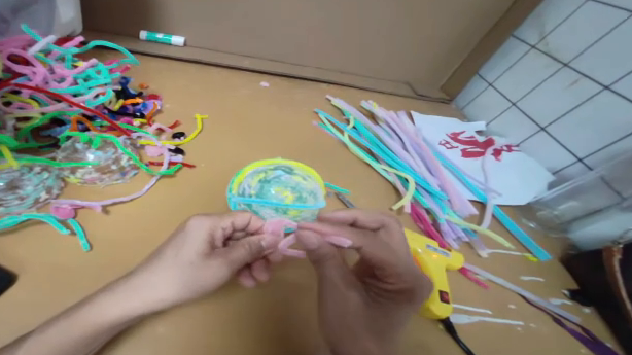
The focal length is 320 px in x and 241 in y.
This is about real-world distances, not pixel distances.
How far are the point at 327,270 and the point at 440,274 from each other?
22.3 cm

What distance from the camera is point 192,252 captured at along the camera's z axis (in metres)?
0.201

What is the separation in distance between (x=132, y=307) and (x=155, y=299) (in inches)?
0.66

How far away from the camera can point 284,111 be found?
601mm

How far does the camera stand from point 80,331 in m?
0.169

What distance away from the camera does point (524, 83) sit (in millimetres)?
717

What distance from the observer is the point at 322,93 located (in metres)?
0.670

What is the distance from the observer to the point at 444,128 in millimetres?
721

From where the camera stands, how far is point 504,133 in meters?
0.727

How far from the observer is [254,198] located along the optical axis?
31.4 centimetres

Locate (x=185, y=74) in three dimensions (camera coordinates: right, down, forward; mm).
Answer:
(-260, -277, 603)

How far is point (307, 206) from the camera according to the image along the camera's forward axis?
0.327 metres

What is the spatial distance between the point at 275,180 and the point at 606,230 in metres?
0.470

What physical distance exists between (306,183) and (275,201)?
0.134 ft

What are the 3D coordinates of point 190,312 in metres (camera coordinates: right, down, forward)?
(-0.107, 0.156, 0.262)

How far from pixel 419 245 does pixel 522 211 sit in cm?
24.7

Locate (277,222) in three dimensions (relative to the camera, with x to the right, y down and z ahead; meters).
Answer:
(-0.031, 0.046, 0.249)
